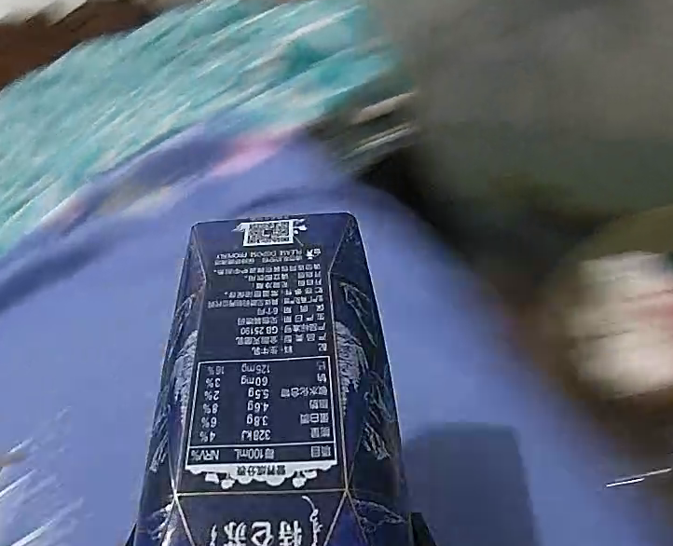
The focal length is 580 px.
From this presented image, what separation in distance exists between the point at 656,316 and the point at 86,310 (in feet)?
1.152

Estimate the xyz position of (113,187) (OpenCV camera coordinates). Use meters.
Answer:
(-0.217, -0.092, 0.539)

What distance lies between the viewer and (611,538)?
0.130 m

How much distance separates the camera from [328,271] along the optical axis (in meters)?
0.133

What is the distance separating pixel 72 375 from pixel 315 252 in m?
0.236

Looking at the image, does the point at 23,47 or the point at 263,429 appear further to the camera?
the point at 23,47

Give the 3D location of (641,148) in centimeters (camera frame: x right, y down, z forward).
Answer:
(18.8, -8.5, 31.6)

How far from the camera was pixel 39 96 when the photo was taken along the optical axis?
1787 millimetres

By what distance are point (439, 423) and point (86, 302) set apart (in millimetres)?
303

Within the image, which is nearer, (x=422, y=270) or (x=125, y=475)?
(x=125, y=475)

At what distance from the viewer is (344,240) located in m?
0.145

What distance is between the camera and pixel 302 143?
19.06 inches

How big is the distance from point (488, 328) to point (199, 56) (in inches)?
51.91

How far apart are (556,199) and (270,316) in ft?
1.152

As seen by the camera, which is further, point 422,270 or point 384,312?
point 422,270

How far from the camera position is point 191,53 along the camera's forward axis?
144.1 centimetres

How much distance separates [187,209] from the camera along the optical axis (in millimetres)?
441

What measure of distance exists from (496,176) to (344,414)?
0.396m

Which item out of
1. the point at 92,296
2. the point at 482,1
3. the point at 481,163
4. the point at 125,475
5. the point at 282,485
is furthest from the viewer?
the point at 481,163

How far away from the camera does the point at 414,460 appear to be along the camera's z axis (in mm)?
176

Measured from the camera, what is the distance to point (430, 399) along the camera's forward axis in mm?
194

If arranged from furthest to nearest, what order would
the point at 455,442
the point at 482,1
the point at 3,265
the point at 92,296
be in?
the point at 3,265, the point at 92,296, the point at 482,1, the point at 455,442

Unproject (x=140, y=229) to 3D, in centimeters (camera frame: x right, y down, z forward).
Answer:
(-15.9, -4.0, 45.5)
